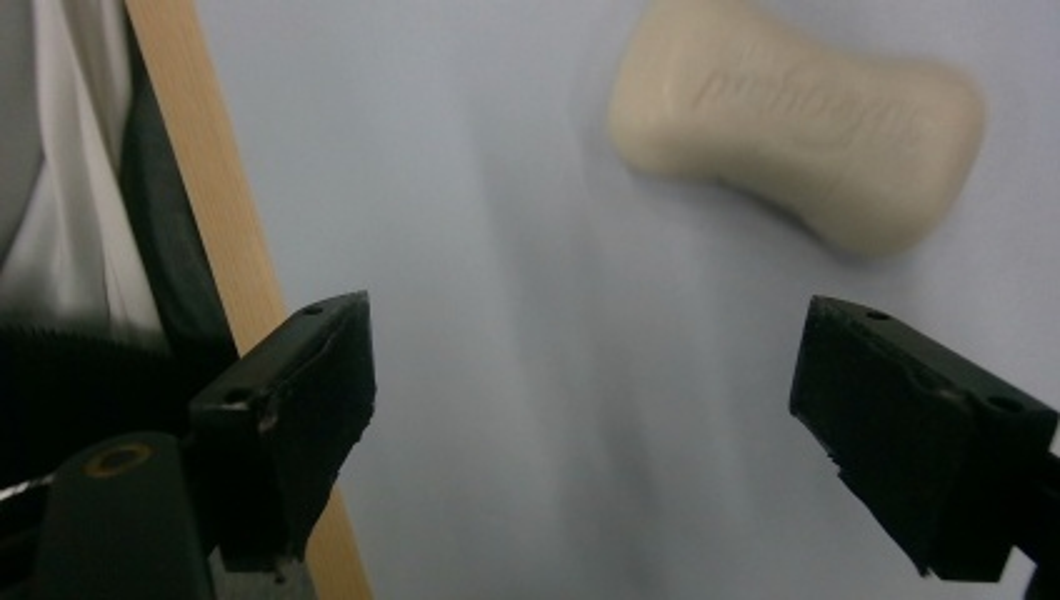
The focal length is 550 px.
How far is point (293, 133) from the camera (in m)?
0.171
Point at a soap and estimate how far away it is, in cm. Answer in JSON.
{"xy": [833, 131], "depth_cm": 13.0}
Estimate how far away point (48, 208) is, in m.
0.201
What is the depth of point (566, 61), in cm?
16.3
